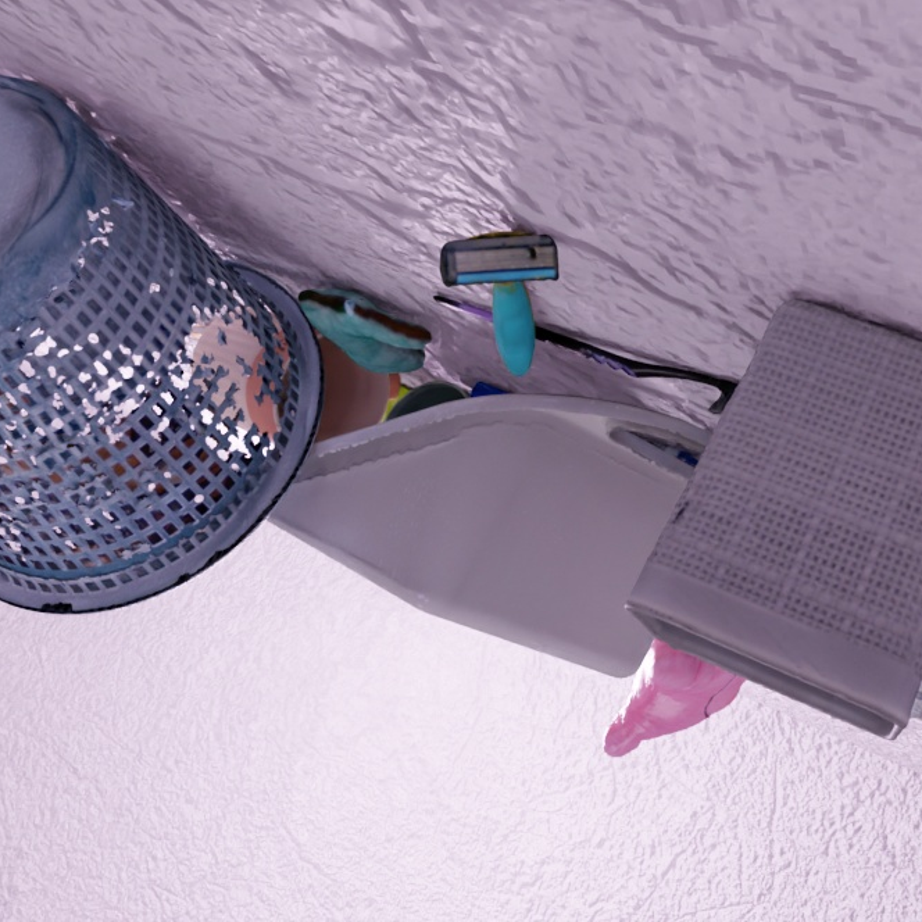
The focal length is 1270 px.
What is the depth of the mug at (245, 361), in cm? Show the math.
Edge pixels: (187, 350), (391, 395)
Physical size across the view ≈ 13.5 cm
Size in the image = √((391 − 187)² + (395 − 350)²) = 209 px
Distance from the camera = focal length × physical size ÷ size in the image = 1270 × 13.5 ÷ 209 = 82.0 cm
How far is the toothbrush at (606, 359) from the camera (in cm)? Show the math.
Edge pixels: (433, 298), (731, 398)
Physical size across the view ≈ 13.9 cm
Size in the image = √((731 − 433)² + (398 − 298)²) = 314 px
Distance from the camera = focal length × physical size ÷ size in the image = 1270 × 13.9 ÷ 314 = 56.2 cm
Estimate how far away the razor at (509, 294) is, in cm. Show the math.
Edge pixels: (513, 231), (514, 376)
Physical size across the view ≈ 5.9 cm
Size in the image = √((514 − 513)² + (376 − 231)²) = 145 px
Distance from the camera = focal length × physical size ÷ size in the image = 1270 × 5.9 ÷ 145 = 51.7 cm
